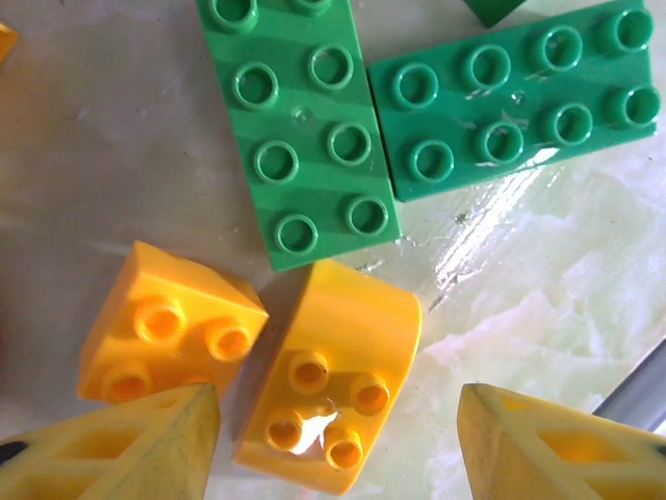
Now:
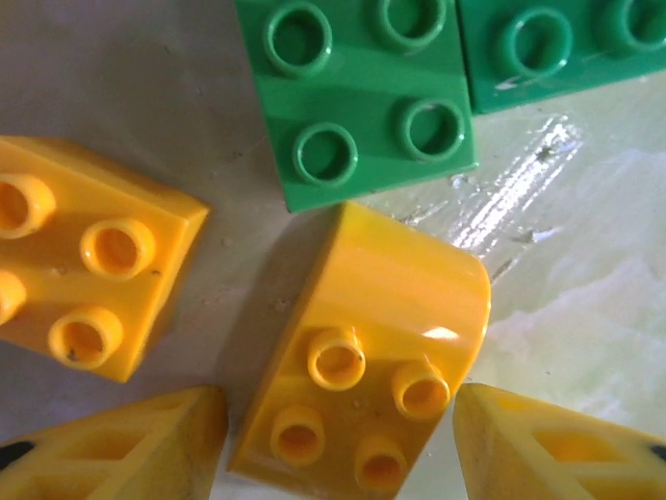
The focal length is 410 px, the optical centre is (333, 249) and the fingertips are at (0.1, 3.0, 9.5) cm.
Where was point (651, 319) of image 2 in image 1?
[554, 337]
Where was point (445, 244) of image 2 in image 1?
[391, 285]
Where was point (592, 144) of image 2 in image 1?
[496, 210]
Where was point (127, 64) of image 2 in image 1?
[159, 164]
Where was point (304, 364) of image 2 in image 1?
[286, 377]
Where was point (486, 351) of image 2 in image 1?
[427, 365]
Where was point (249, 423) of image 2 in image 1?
[247, 422]
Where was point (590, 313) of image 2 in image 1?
[506, 334]
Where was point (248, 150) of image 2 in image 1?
[243, 222]
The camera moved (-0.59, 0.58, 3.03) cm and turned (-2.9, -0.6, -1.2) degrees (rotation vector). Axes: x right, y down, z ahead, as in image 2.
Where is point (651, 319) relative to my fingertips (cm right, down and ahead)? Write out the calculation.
Same point in image 1: (554, 337)
Lens distortion: small
Without the rotation = (554, 337) rotated by (2.9, 0.6, 1.2) degrees = (556, 321)
Shift in x = 556 - 651 = -95 px
Pixels from centre = 556 - 333 = 223 px
Depth = (focal length * move right - pixels from centre * move ahead) / shift = (410 * (-0.59) - 223 * 3.03) / (-95) = (-241.9 - 675.69) / (-95) = -917.59 / (-95) = 9.7 cm
Right of the camera = (x - centre x) * depth / focal length = (651 - 333) * 9.7 / 410 = 7.5 cm
Down from the camera = (y - centre y) * depth / focal length = (319 - 249) * 9.7 / 410 = 1.7 cm
Offset = (right, down, depth) - fingertips = (7.5, 1.7, 9.7) - (0.1, 3.0, 9.5) = (7.4, -1.3, 0.2) cm
If I closed now, would that point be between the fingertips? no
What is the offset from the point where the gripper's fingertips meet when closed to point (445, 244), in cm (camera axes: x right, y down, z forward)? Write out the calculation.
Same point in image 1: (391, 285)
Lens distortion: small
Without the rotation = (391, 285) rotated by (2.9, 0.6, 1.2) degrees = (395, 265)
Shift in x = 395 - 445 = -50 px
Pixels from centre = 395 - 333 = 62 px
Depth = (focal length * move right - pixels from centre * move ahead) / shift = (410 * (-0.59) - 62 * 3.03) / (-50) = (-241.9 - 187.86) / (-50) = -429.76 / (-50) = 8.6 cm
Right of the camera = (x - centre x) * depth / focal length = (445 - 333) * 8.6 / 410 = 2.3 cm
Down from the camera = (y - centre y) * depth / focal length = (244 - 249) * 8.6 / 410 = -0.1 cm
Offset = (right, down, depth) - fingertips = (2.3, -0.1, 8.6) - (0.1, 3.0, 9.5) = (2.2, -3.1, -0.9) cm
If I closed now, would that point be between the fingertips? no
